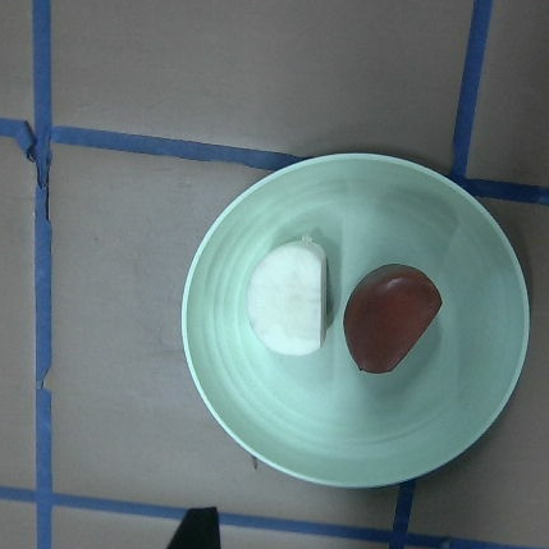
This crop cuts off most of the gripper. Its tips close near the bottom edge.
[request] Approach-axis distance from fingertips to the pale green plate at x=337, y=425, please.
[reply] about 0.216 m
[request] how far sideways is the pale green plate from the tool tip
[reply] 0.022 m to the left
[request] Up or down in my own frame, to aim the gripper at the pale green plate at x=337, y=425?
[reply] down
